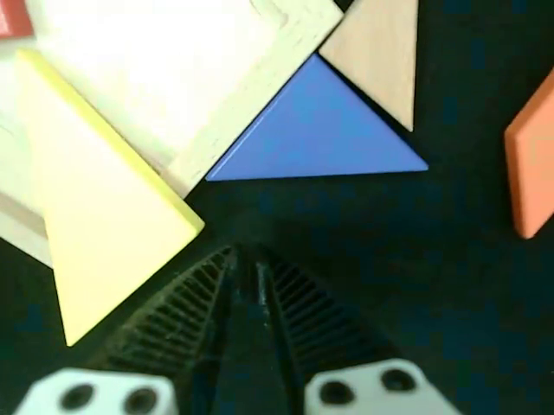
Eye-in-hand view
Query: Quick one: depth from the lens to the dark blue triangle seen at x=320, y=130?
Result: 11.2 cm or so.
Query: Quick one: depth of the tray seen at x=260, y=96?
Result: 11.1 cm or so.
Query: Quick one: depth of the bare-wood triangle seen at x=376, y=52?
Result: 10.3 cm or so.
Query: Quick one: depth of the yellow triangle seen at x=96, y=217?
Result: 12.8 cm or so.
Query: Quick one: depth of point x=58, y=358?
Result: 16.9 cm or so.
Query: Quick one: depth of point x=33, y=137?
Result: 11.8 cm or so.
